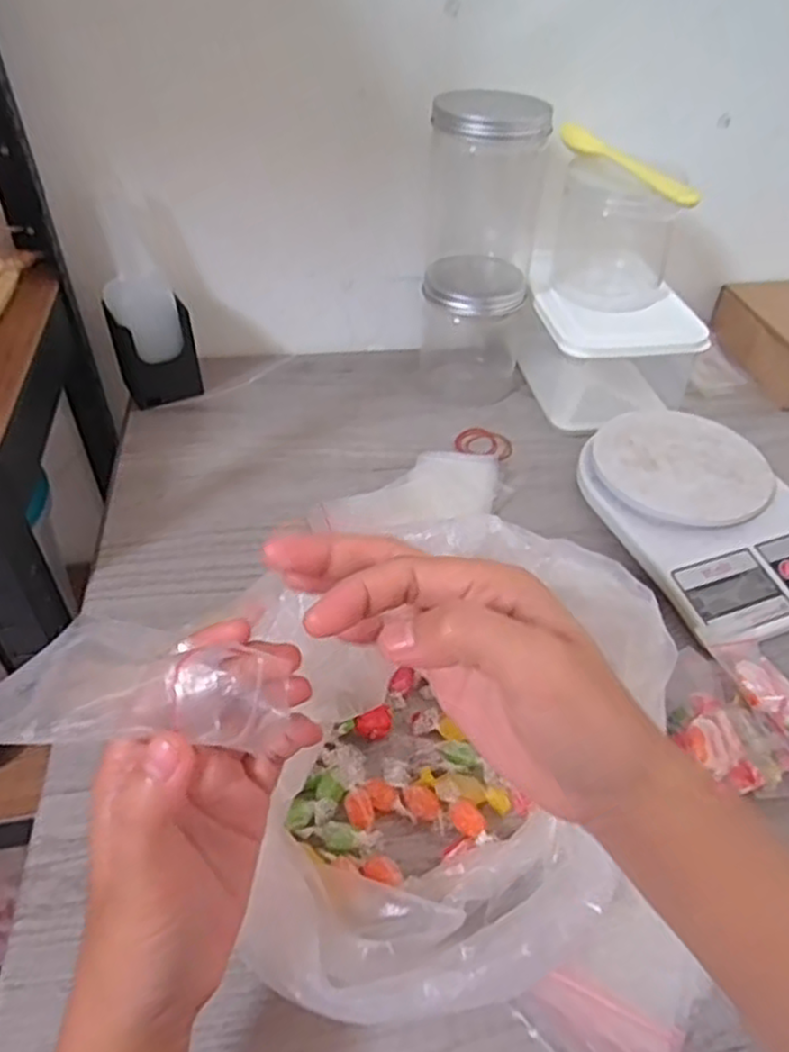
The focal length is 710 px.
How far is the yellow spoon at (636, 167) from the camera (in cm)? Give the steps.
Edges: (560, 130), (697, 205)
Actual size across the line of sight ≈ 12.1 cm
Apparent size = √((697 - 560)² + (205 - 130)²) = 156 px
Distance from the camera = focal length · actual size / apparent size = 710 · 12.1 / 156 = 55.1 cm
